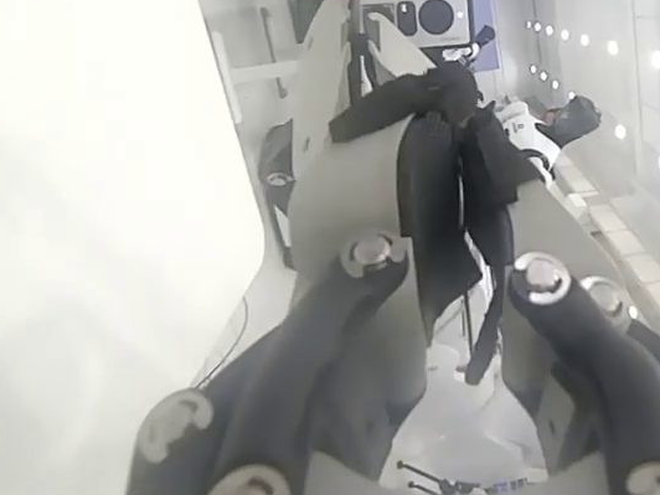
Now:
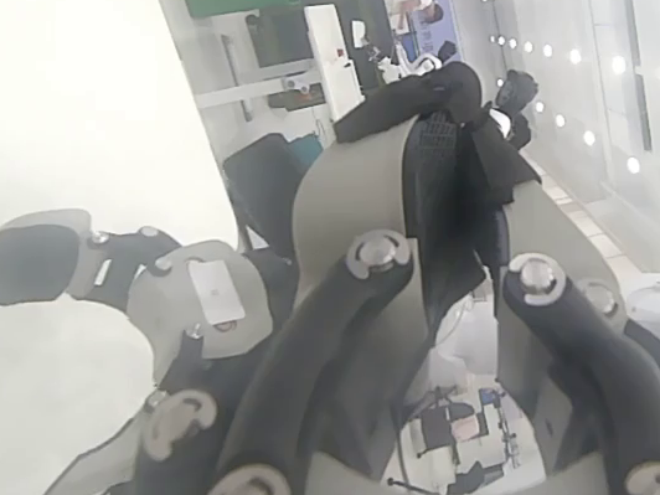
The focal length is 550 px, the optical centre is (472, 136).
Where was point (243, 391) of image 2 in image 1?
on the gripper
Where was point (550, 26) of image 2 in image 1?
[589, 15]
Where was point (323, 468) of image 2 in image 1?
on the gripper
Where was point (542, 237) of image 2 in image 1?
moved
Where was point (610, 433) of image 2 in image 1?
on the gripper
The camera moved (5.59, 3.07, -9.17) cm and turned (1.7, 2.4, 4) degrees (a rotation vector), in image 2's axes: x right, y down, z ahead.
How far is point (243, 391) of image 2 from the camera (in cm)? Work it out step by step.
Same point in image 1: it moves with the camera, so can't triangulate
Depth ≈ 7.7 cm
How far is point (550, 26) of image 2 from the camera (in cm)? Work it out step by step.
Same point in image 1: (589, 15)
Lens distortion: small
Without the rotation = (589, 15) rotated by (-1.7, -2.4, -4) degrees = (556, 26)
Disparity in x = 556 - 550 = 6 px, too small to triangulate
Depth ≈ 688.6 cm
